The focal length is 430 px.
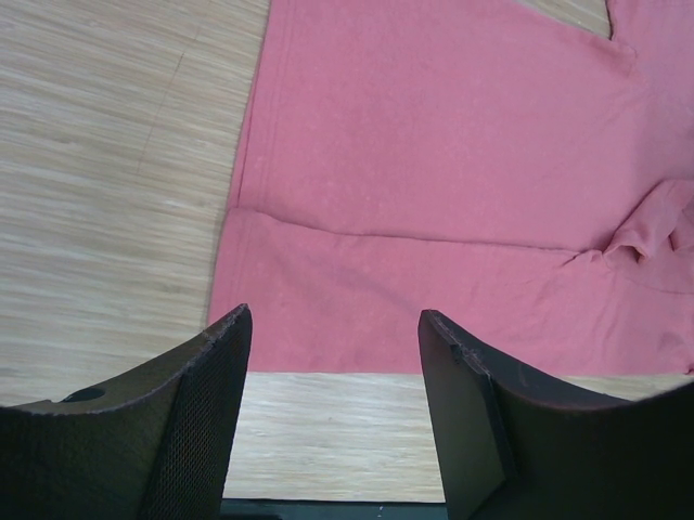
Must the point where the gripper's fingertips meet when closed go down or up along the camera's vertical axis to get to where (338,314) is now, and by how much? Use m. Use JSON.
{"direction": "down", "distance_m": 0.026}

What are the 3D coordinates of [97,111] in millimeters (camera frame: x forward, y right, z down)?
(306, -182, -110)

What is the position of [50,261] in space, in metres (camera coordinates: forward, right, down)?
(0.294, -0.208, -0.001)

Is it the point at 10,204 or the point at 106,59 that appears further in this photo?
the point at 106,59

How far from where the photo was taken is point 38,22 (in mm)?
296

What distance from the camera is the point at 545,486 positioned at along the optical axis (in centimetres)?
6.3

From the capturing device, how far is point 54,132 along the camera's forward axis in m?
0.297

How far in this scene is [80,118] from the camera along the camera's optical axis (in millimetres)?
302

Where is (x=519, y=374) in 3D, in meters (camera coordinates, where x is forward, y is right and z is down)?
(0.085, 0.034, 0.022)

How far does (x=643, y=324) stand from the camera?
0.468 metres

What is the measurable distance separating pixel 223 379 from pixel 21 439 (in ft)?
0.216

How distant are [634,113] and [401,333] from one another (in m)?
0.373

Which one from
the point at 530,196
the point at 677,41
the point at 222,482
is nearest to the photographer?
the point at 222,482

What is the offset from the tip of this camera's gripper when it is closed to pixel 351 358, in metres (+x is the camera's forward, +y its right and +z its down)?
(0.212, 0.007, 0.063)

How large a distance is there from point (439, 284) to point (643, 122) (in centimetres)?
32.2

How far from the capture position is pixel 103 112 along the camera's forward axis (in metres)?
0.307

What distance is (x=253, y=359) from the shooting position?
0.335 metres

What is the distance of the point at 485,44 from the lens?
1.357 feet

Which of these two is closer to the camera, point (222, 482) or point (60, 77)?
point (222, 482)

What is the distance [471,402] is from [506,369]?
11 millimetres

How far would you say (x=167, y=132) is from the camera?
320 millimetres

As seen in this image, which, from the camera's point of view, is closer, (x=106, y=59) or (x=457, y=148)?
(x=106, y=59)

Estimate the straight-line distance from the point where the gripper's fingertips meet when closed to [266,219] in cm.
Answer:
20.6

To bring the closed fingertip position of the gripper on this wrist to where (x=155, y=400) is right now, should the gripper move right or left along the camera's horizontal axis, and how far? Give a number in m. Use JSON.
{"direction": "left", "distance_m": 0.029}

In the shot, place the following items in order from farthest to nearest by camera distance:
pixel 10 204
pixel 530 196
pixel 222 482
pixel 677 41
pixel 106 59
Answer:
pixel 677 41 → pixel 530 196 → pixel 106 59 → pixel 10 204 → pixel 222 482

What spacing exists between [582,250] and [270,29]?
37.2 centimetres

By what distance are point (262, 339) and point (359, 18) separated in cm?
28.9
